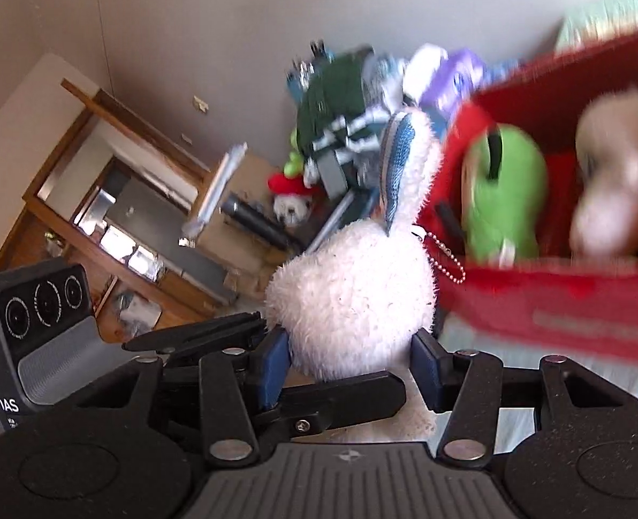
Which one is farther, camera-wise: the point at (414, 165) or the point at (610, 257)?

the point at (610, 257)

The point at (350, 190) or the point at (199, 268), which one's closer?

the point at (350, 190)

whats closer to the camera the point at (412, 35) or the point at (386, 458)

the point at (386, 458)

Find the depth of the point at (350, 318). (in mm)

about 125 mm

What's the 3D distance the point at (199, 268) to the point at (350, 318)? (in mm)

about 3795 mm

